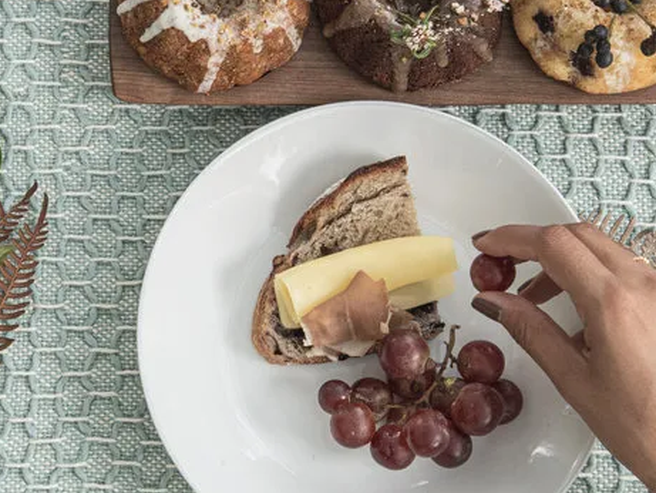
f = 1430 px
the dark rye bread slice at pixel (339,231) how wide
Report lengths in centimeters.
roughly 8.8 centimeters

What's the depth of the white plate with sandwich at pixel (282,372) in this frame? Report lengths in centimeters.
roughly 72.8 centimeters

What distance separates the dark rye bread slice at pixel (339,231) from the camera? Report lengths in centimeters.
roughly 71.3 centimeters

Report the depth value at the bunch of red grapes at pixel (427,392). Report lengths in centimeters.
roughly 70.0 centimeters

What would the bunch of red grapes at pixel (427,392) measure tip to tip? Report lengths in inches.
roughly 4.6 inches

